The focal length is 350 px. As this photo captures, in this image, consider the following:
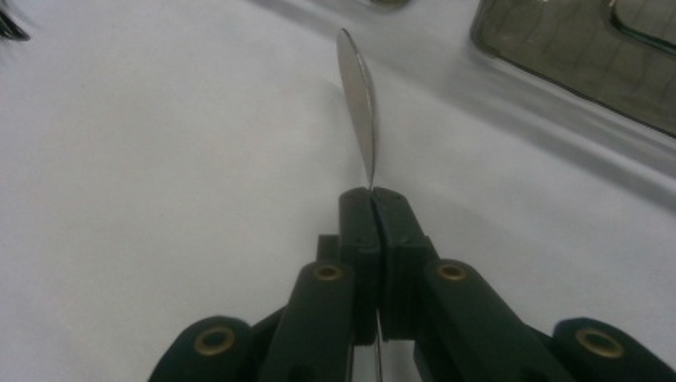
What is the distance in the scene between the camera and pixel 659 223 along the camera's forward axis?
11.2 centimetres

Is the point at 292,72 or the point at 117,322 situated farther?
the point at 292,72

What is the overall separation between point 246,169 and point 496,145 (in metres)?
0.094

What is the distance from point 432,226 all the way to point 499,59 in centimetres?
7.1

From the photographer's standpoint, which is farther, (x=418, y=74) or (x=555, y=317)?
(x=418, y=74)

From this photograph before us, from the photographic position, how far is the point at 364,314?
77 mm

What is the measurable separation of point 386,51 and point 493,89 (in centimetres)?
4.5

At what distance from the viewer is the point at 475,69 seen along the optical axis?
135 millimetres

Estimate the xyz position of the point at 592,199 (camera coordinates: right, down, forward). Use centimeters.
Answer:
(8.6, 0.3, 11.6)

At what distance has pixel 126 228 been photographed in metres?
0.132

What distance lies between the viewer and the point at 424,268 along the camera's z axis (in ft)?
0.235

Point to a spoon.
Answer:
(357, 96)

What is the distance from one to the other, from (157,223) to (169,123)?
0.140 ft

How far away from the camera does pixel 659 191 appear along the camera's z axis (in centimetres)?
11.5

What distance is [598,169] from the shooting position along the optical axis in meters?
0.119

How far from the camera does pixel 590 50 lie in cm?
10.7

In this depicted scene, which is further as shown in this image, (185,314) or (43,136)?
(43,136)

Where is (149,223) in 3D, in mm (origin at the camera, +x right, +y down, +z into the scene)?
(-72, 12, 132)
